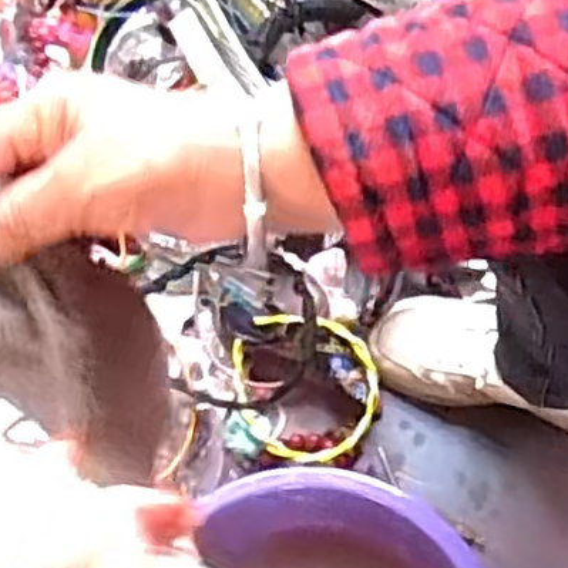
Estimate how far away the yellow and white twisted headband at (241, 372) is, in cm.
79.0
